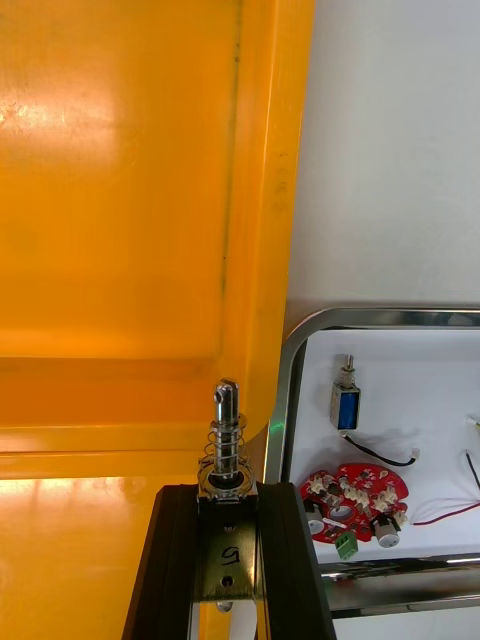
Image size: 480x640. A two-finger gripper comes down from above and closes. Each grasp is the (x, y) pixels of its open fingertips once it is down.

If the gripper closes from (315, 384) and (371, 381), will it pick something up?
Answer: Yes

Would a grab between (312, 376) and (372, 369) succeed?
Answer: No

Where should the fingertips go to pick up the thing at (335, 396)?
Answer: [[316, 393], [368, 390]]

